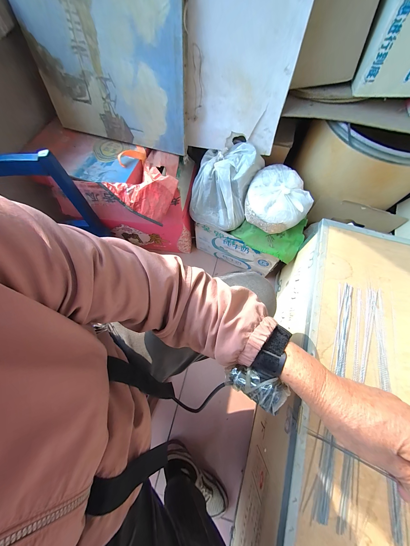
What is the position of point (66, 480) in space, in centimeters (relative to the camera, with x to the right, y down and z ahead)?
(-12.0, 18.0, 16.9)

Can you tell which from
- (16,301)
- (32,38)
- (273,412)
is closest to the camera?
(16,301)

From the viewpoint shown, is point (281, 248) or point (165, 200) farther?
point (281, 248)

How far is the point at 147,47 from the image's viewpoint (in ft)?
1.487

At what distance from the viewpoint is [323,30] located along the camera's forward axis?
0.417m

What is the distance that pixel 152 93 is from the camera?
1.671 ft

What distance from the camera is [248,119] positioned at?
53.9 centimetres

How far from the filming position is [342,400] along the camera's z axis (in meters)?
0.208

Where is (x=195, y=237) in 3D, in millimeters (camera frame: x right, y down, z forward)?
(-38, -146, 809)

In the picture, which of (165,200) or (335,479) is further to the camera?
(165,200)

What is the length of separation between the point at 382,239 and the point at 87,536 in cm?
74.5

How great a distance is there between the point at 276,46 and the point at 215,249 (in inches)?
22.53

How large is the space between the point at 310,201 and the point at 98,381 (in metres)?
0.686

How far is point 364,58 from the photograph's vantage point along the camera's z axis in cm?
44.4

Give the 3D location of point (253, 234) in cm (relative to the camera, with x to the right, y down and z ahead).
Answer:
(16.2, -12.8, 65.2)

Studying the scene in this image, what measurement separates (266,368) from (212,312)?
9.5 centimetres

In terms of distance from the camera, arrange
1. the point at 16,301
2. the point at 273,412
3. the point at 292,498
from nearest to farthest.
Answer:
the point at 16,301
the point at 273,412
the point at 292,498

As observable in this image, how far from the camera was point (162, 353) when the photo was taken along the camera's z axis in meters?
0.350

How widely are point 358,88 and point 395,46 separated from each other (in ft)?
0.251

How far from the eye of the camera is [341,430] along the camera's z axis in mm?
204

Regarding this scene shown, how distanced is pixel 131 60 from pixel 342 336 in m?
0.819

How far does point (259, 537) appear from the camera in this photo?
1.319 ft

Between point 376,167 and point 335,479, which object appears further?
point 376,167
